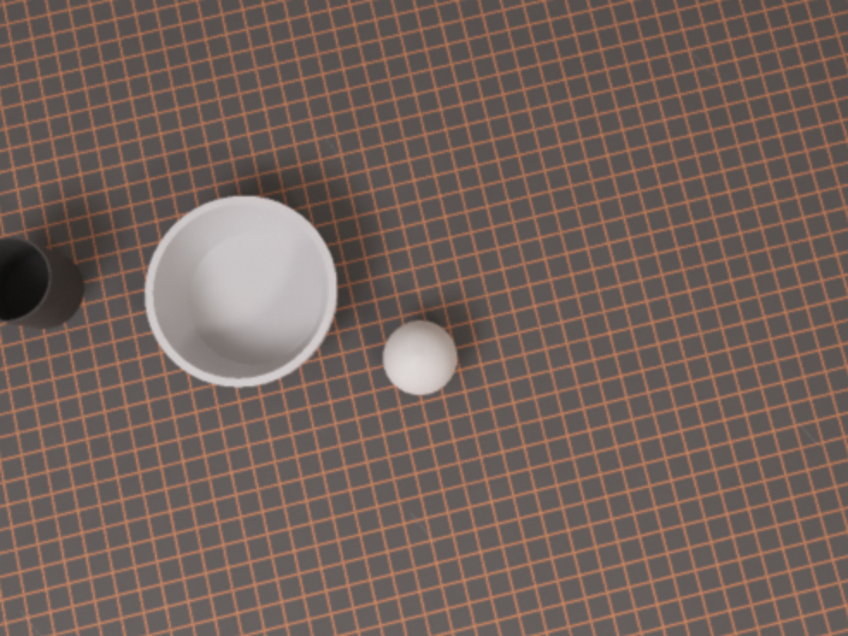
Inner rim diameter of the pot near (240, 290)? 0.101 m
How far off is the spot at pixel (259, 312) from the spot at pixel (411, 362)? 0.108 m
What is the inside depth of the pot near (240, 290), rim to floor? 0.042 m
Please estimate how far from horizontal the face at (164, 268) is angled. 81 deg
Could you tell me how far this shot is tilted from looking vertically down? 6 deg
